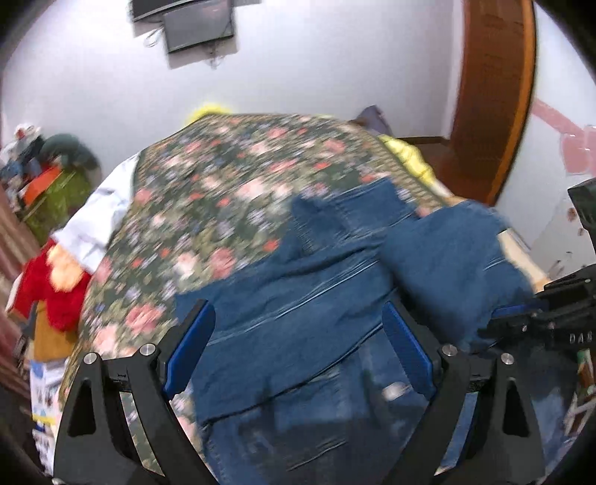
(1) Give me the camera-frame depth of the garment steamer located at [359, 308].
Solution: I can't find the garment steamer in this picture.
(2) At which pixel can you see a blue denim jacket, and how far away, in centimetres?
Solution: [298, 261], 32.3 cm
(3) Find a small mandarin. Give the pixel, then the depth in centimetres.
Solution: This image doesn't seem to have a small mandarin in it.
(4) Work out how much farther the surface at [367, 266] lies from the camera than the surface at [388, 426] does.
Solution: Roughly 13.9 cm farther from the camera.
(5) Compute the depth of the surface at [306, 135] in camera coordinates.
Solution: Close to 60.7 cm.
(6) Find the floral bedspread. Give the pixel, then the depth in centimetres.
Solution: [223, 179], 51.8 cm
